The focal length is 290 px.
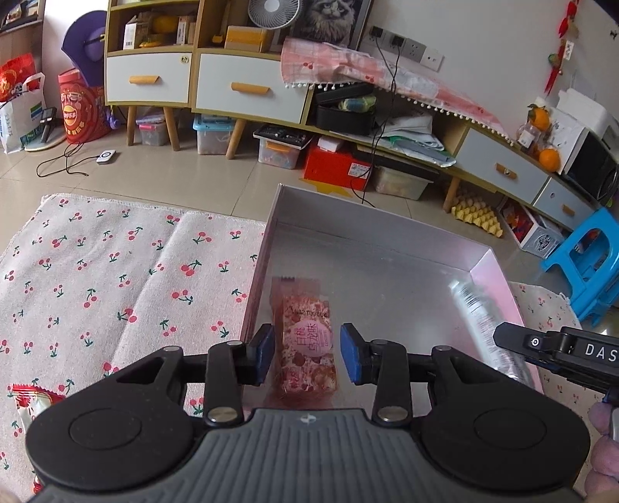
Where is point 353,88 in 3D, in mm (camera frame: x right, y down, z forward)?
(138, -515, 730)

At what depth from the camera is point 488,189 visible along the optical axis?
0.928 meters

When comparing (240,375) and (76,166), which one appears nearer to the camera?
(240,375)

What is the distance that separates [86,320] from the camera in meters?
0.166

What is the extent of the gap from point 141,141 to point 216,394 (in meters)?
1.186

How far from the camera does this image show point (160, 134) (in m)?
0.904

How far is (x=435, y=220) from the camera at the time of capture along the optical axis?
0.999 metres

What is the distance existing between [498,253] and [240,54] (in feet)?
3.868

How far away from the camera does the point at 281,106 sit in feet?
2.622

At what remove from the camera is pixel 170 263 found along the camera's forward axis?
22.0cm

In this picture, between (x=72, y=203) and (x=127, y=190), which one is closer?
(x=72, y=203)

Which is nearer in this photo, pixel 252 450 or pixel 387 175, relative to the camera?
pixel 252 450

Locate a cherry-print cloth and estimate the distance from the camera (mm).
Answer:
(116, 271), 203 mm

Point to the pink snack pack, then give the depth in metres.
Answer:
[306, 341], 0.172 metres

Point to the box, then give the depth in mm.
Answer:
[387, 228], 277 mm

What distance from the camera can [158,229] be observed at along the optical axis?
243mm

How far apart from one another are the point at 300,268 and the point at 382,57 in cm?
89.3

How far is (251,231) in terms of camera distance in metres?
0.268

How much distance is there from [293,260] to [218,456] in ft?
0.686

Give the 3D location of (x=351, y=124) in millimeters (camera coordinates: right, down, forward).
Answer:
(139, -429, 812)
